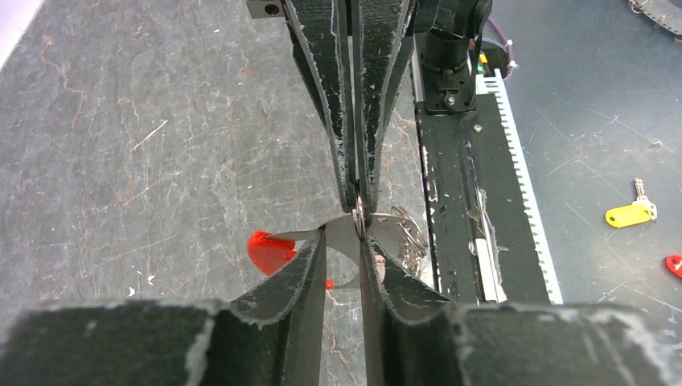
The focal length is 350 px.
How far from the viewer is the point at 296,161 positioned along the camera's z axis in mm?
469

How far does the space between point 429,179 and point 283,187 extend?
0.613 feet

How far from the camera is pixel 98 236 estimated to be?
0.439m

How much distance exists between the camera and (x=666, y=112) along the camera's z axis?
459 millimetres

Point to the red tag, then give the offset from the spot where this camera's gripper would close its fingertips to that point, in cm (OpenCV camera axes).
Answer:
(268, 250), offset (-3.5, 0.8, 1.3)

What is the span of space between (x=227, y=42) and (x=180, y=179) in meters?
0.270

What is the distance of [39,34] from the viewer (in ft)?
2.098

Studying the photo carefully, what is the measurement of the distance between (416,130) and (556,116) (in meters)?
0.191

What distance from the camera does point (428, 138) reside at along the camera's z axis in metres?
0.470

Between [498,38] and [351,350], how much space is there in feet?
1.658

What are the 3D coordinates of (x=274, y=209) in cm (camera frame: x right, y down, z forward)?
(-9.1, 2.0, 43.8)

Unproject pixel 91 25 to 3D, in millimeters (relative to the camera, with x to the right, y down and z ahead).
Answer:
(-475, -314, 640)

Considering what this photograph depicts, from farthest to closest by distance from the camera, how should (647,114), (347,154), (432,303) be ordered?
(647,114) > (347,154) > (432,303)

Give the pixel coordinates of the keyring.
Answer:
(358,219)

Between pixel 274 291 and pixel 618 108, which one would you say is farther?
pixel 618 108

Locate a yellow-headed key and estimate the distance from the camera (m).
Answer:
(629, 214), 0.394 m

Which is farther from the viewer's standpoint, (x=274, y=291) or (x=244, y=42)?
(x=244, y=42)

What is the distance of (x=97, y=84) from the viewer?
0.568 metres

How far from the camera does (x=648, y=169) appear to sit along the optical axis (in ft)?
1.388

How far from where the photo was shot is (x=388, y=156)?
0.463 meters
